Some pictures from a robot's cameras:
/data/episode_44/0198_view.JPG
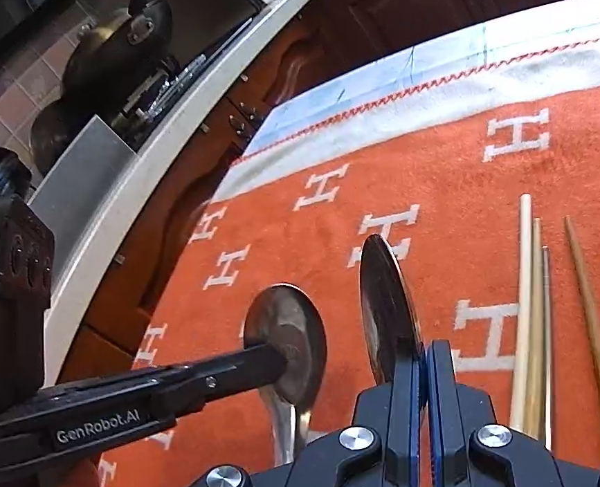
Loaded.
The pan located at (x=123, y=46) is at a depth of 67 centimeters.
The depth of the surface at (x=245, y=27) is 80 centimeters.
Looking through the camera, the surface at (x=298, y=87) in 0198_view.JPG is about 80 centimeters away.
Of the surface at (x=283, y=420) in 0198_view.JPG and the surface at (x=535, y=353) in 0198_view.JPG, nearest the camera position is the surface at (x=535, y=353) in 0198_view.JPG.
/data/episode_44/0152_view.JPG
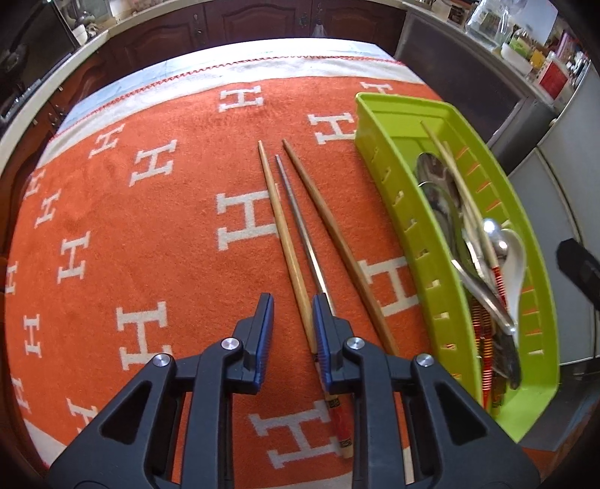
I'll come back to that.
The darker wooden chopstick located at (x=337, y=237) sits 15 centimeters from the camera.
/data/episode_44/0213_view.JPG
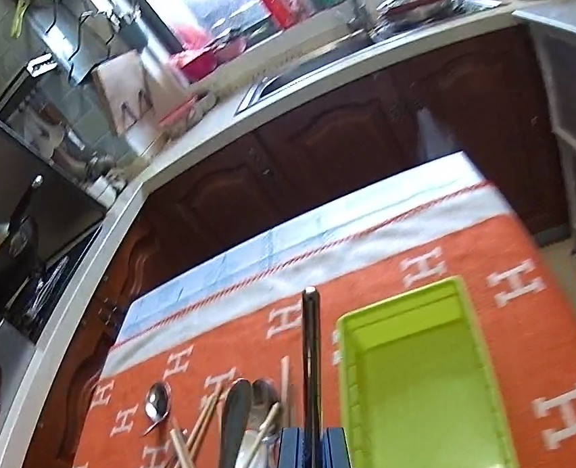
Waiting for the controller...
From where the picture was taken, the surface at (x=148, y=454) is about 43 centimeters away.
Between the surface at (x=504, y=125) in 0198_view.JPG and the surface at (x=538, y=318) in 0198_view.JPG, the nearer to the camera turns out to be the surface at (x=538, y=318) in 0198_view.JPG.
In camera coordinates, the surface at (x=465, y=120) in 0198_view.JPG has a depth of 30 centimeters.
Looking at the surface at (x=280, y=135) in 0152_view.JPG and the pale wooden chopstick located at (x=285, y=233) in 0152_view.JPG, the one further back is the surface at (x=280, y=135) in 0152_view.JPG.
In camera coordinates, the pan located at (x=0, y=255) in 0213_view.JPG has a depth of 77 centimeters.
